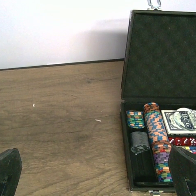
Next: the point at [114, 112] or the chips seen at [157, 134], which is closer to the camera?

The chips seen at [157, 134]

What's the distance from my viewpoint to the point at [8, 43] (centimetres)? Roughly is fine.

49 cm

Estimate the real-world distance between the point at [70, 181] and the point at [91, 78]. Answer in centimetres. Roughly is fine.

30 cm

So how far away from us is the point at [0, 11] in this picture (centimetres)? Roughly is fine.

43 cm

Depth of the point at [70, 181] from the viewer (centimetres)? Roughly is fine.

32 cm

The chips seen at [157, 134] and the point at [114, 112]: distance (centimetres)? Roughly is fine.

13 cm

quick q: the point at [36, 43] under 20 cm from the cam? (yes/no)

No

